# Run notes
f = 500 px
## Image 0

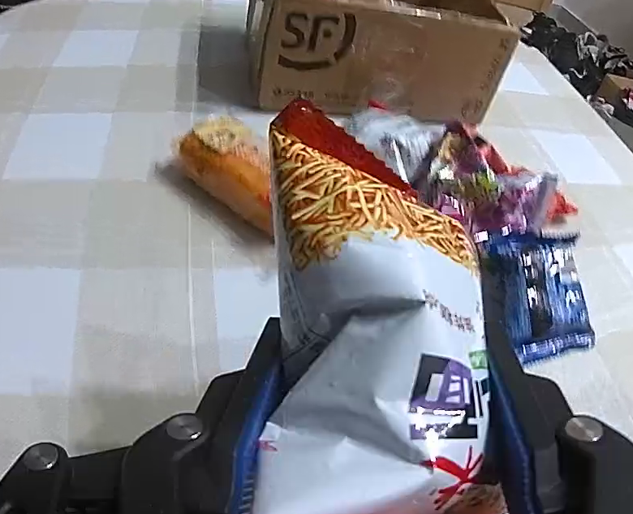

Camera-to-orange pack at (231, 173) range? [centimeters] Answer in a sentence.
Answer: The orange pack at (231, 173) sits about 33.0cm away.
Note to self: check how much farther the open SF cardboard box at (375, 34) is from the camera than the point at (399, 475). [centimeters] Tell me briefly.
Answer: Approximately 28.9cm.
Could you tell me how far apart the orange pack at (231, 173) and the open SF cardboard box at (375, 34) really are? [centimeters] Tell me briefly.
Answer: About 16.5cm apart.
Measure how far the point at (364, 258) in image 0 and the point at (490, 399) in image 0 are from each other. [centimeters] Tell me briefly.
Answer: ~3.9cm
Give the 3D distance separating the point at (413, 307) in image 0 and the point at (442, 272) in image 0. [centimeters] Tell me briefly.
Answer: Approximately 1.3cm.
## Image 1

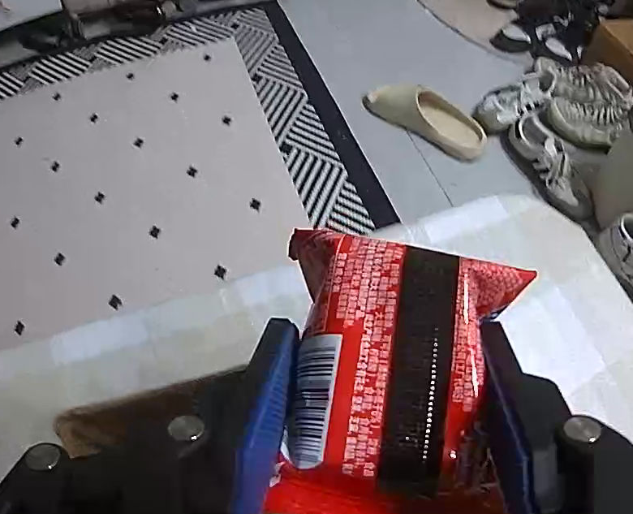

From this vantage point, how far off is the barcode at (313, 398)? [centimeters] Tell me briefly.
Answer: About 10.3cm from the camera.
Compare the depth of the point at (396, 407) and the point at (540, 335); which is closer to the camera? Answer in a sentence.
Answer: It looks like the point at (396, 407) is nearer.
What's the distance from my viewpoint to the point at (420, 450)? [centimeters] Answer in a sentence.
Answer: The depth is 9.3cm.
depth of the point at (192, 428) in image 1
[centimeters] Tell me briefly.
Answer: Somewhere near 8.3cm.
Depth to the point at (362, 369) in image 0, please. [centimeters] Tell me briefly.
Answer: Roughly 9.4cm.
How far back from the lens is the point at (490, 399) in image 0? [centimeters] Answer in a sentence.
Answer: That's 9.6cm.
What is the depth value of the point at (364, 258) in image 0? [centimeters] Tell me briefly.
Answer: Roughly 10.3cm from the viewpoint.
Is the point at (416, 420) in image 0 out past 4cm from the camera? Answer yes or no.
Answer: yes
